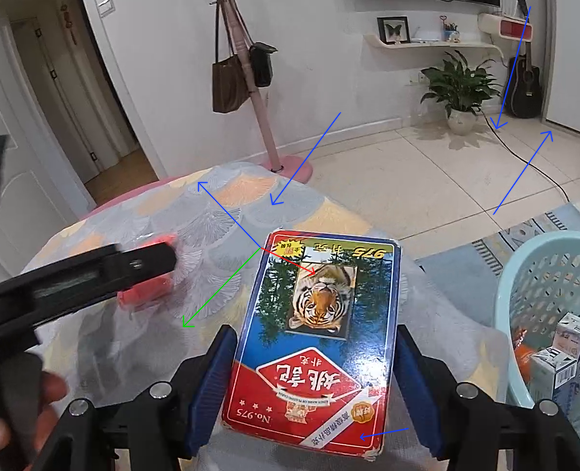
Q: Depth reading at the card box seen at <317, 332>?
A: Looks like 10 centimetres.
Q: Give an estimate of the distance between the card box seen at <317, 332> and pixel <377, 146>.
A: It's about 173 centimetres.
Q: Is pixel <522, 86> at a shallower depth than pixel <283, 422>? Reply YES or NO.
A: NO
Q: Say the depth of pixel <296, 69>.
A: 145 centimetres.
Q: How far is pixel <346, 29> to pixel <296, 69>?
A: Best guess: 37 centimetres.
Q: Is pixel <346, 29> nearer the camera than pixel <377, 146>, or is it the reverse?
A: Pixel <346, 29> is the nearer one.
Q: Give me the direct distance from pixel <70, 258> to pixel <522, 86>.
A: approx 257 centimetres
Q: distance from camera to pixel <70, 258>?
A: 10 centimetres.
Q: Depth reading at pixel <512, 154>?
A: The camera is 137 centimetres from pixel <512, 154>.
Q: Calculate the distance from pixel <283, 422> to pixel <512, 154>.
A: approx 192 centimetres
